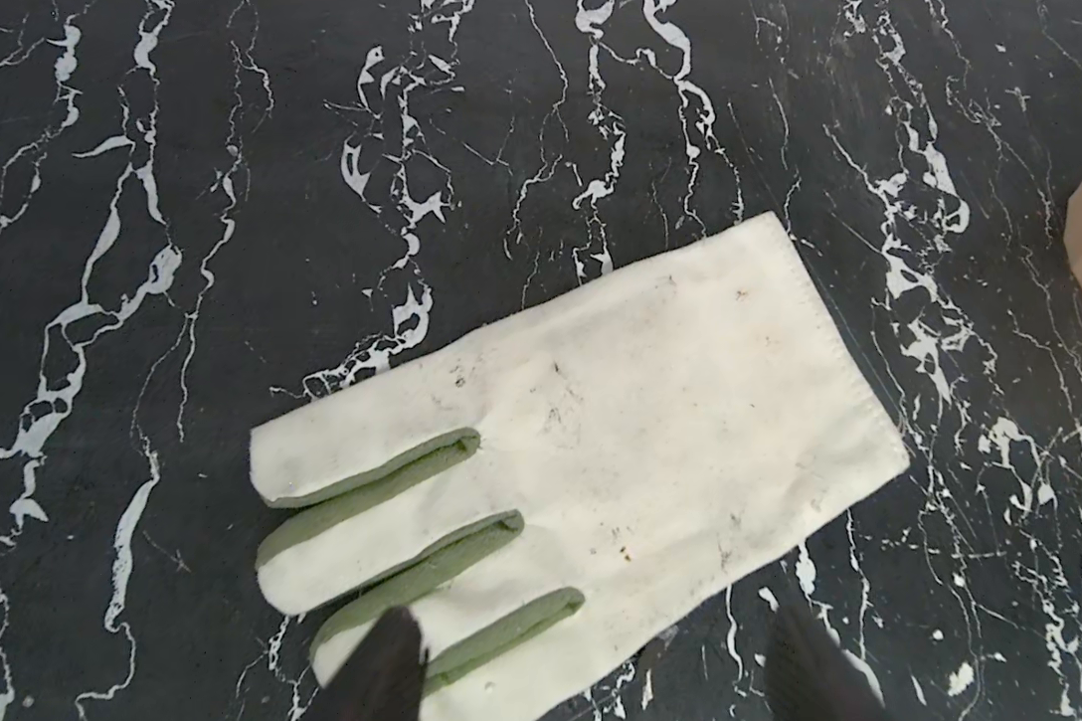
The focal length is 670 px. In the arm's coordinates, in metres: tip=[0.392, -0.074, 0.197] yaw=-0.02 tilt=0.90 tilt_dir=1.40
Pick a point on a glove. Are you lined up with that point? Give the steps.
Glove: pixel (651, 427)
Going straight down, the gripper lands at: (522, 605)
Offset right in the image ≈ 0.053 m
Offset up in the image ≈ 0.064 m
Image right, in the arm's axes = (cos(yaw), sin(yaw)) = (cos(-0.02), sin(-0.02)) = (1.000, -0.020)
Image up, in the arm's axes = (-sin(yaw), cos(yaw)) = (0.020, 1.000)
Move = offset right × image right + offset up × image up = 0.053 × (1.000, -0.020) + 0.064 × (0.020, 1.000) = (0.054, 0.063) m
New position = tip + move = (0.392, -0.074) + (0.054, 0.063) = (0.446, -0.011) m
Distance to move = √(0.054² + 0.063²) = 0.083 m
Lined up (within 0.02 m)? 0.083 ≥ 0.02, so no
